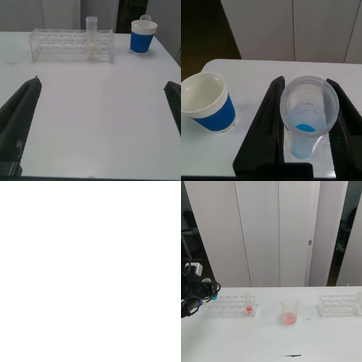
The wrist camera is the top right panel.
What depth would a depth sensor at the camera report for the blue-banded white cup located at (205, 102)?
Options: 10 inches | 15 inches
Answer: 10 inches
Looking at the picture, what's the actual width of the blue-banded white cup located at (205, 102)?
Options: 4 inches | 2 inches | 3 inches | 6 inches
Answer: 4 inches
